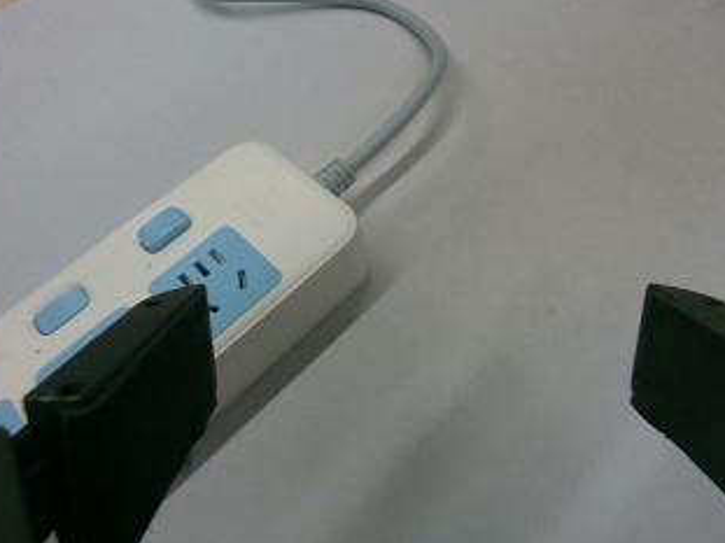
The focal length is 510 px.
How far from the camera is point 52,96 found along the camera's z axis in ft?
0.97

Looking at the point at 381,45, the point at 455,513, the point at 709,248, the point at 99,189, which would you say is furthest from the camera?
the point at 381,45

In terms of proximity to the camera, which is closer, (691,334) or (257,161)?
(691,334)

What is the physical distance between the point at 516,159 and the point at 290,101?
11.9 cm

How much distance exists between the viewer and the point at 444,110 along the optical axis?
23.8 cm

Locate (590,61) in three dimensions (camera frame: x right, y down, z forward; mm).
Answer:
(111, -102, 240)

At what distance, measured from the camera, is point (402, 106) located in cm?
23.3

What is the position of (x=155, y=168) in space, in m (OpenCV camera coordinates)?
(-0.100, -0.049, 0.248)

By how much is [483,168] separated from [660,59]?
0.358 feet

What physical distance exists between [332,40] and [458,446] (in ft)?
0.74

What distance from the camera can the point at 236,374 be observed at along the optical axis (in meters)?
0.16

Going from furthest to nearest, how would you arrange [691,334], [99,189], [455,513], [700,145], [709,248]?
[99,189], [700,145], [709,248], [455,513], [691,334]

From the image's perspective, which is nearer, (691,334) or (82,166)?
(691,334)

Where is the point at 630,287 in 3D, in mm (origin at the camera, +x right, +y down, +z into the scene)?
(94, 6, 174)

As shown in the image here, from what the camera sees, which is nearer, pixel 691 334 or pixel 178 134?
pixel 691 334

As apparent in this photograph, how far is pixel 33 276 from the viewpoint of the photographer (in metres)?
0.22

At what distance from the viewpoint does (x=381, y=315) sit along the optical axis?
7.26 inches

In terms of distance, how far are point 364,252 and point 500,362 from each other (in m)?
0.06

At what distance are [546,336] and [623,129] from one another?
108 millimetres

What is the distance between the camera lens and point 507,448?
15.2 centimetres

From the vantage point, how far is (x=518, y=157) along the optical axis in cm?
21.5

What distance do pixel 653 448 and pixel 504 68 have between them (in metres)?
0.18

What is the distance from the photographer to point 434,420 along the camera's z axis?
16.0 centimetres
